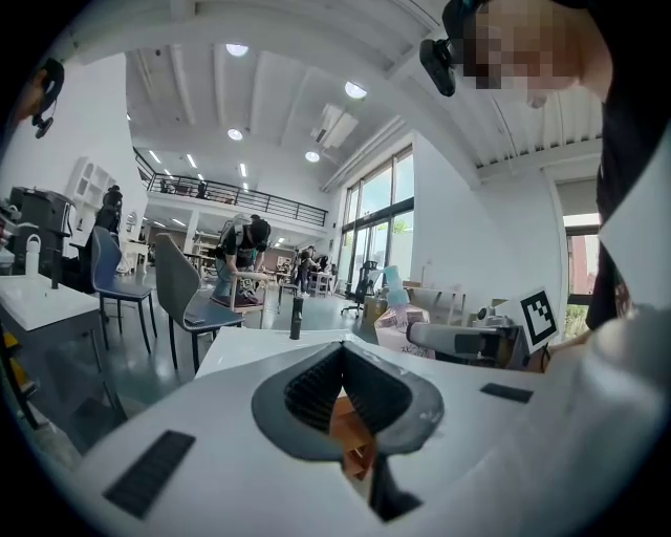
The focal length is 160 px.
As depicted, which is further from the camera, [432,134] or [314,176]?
[314,176]

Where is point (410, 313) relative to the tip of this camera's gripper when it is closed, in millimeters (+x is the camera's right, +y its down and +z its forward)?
(77, 3, 61)

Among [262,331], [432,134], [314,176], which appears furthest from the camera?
[314,176]

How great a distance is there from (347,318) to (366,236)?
2.624 m

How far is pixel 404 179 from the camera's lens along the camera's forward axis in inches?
140.02

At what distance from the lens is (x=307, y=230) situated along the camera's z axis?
6.049 metres

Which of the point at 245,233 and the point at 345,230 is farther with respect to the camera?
the point at 345,230

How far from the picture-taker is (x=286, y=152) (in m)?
5.384

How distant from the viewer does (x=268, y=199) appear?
548.7cm

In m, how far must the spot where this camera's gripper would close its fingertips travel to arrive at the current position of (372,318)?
2.565

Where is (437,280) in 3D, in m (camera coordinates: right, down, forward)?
(1.599, 0.247, 2.274)

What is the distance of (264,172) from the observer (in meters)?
5.292

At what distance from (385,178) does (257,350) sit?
499.8 centimetres

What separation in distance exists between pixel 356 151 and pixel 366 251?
3179 millimetres

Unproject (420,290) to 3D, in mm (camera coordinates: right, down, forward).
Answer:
(1286, 384, 2258)

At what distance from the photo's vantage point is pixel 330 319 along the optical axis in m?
2.655

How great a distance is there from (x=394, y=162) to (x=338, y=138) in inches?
76.48

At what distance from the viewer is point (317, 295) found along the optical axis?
4.950 metres

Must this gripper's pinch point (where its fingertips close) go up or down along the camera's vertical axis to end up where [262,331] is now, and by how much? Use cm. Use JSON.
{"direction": "down", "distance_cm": 22.6}

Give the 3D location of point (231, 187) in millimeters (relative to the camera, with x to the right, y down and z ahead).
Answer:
(-3857, -2837, 4792)

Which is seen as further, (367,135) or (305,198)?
(305,198)

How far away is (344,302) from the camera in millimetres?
4446

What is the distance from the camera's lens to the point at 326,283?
16.857 feet

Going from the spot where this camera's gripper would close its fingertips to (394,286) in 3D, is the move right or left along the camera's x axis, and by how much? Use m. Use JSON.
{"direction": "right", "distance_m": 0.063}

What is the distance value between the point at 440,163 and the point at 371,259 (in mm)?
2805

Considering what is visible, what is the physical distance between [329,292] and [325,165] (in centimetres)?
501.3

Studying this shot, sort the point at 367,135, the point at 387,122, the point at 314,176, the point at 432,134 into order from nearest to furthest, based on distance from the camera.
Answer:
the point at 432,134 < the point at 387,122 < the point at 367,135 < the point at 314,176
